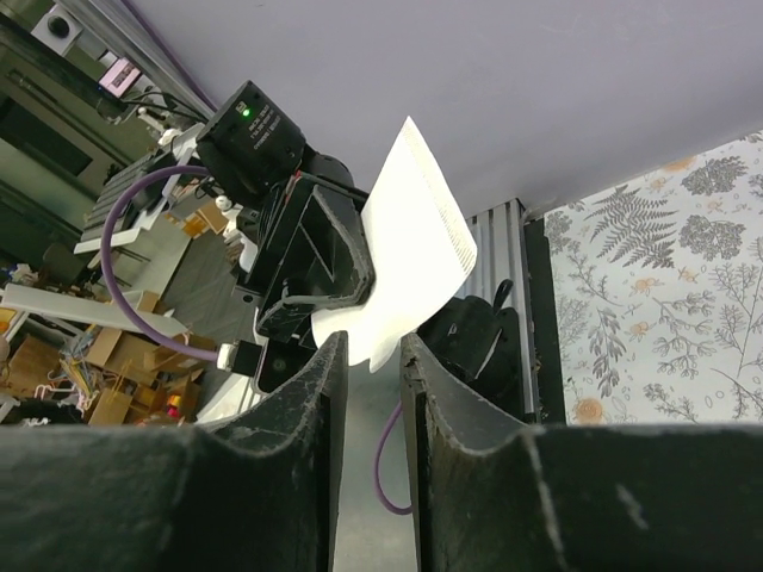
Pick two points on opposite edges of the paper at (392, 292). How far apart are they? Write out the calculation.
Real span ≈ 7.3 cm
Edge pixels: (359, 363), (444, 182)
Apparent span = √((444 − 359)² + (363 − 182)²) = 200 px
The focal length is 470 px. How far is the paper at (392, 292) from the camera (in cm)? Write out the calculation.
Distance = focal length × real span ÷ apparent span = 470 × 7.3 ÷ 200 = 17.2 cm
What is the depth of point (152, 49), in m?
0.613
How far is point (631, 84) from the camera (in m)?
0.578
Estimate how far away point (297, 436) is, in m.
0.071
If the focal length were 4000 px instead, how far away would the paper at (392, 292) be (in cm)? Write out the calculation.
Distance = focal length × real span ÷ apparent span = 4000 × 7.3 ÷ 200 = 146.0 cm
